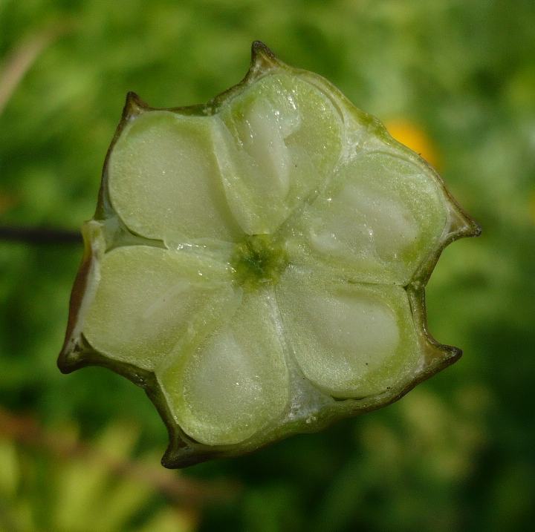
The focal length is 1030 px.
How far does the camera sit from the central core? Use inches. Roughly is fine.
Depth: 2 in.

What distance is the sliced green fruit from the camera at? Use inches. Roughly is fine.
About 2 in from the camera.

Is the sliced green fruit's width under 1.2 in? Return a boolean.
True

